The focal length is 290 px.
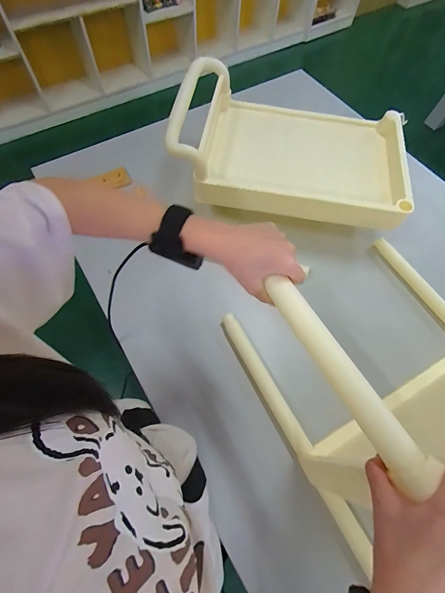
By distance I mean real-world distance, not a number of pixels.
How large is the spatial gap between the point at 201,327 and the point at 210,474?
0.291 m

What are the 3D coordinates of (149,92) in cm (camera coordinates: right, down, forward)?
(-57.3, -158.6, 216.6)

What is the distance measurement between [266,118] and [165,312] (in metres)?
0.588

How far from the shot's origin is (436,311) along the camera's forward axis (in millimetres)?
700

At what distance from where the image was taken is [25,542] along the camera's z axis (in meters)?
0.143

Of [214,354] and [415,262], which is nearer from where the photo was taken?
[214,354]

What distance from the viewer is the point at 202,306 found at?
63.3 centimetres

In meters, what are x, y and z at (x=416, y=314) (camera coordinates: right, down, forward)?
(0.453, 0.040, 0.701)

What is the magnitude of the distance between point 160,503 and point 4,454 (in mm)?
143

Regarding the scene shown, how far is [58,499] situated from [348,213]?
66.2 cm

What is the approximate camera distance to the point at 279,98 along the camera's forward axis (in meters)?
1.007

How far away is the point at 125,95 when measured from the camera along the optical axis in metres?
2.138

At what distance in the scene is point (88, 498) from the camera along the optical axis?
0.193 meters

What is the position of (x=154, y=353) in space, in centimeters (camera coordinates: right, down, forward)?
(-14.9, 12.2, 63.0)

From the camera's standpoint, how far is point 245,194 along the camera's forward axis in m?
0.623

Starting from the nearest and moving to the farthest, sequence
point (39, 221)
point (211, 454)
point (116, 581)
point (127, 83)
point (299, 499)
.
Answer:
1. point (116, 581)
2. point (39, 221)
3. point (299, 499)
4. point (211, 454)
5. point (127, 83)

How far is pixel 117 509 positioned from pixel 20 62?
241.2 cm

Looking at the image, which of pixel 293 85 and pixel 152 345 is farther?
pixel 293 85

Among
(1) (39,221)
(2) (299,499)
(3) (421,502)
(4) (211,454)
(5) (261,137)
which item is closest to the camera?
(3) (421,502)

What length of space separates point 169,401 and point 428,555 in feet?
1.614

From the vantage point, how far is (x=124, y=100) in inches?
84.79

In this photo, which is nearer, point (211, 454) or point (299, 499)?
point (299, 499)

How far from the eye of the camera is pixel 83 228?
1.076 ft
